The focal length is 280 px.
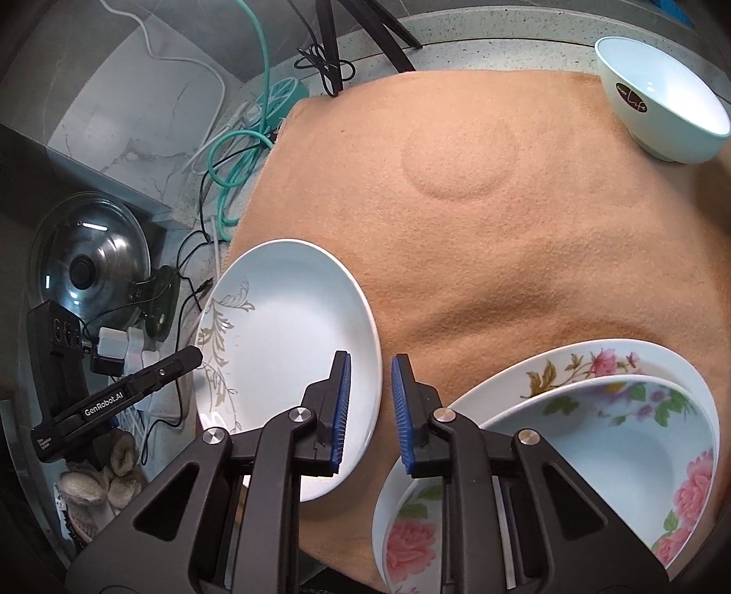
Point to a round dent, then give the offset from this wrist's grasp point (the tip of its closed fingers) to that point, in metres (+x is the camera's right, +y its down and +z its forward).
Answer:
(459, 160), offset (0.060, -0.123, 0.037)

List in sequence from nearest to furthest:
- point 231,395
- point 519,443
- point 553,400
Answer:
point 519,443
point 553,400
point 231,395

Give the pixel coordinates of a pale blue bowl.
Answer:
[662, 100]

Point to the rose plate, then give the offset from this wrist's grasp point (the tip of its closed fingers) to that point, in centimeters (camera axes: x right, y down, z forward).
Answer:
[516, 379], offset (6.1, 0.1, -2.7)

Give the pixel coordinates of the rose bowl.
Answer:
[607, 462]

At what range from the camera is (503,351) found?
0.129m

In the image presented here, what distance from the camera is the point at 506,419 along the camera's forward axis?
0.090 metres

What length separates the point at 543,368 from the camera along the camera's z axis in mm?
97

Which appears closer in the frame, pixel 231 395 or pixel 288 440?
pixel 288 440

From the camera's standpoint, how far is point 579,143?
0.127 meters

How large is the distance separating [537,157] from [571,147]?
28 millimetres

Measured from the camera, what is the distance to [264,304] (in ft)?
0.699

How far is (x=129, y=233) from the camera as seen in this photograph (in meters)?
0.396

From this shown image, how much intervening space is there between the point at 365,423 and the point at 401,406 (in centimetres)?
5.7

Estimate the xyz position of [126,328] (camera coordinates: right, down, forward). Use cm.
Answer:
(-46.5, 7.4, 39.3)

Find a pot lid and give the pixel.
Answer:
(87,270)

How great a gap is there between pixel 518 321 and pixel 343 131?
0.697ft

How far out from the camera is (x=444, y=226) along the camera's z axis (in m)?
0.161

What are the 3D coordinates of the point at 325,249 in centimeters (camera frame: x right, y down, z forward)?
(-3.0, -2.9, 19.9)

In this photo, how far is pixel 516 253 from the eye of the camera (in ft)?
0.446

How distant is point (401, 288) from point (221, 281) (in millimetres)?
149

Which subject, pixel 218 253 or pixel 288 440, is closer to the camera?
pixel 288 440
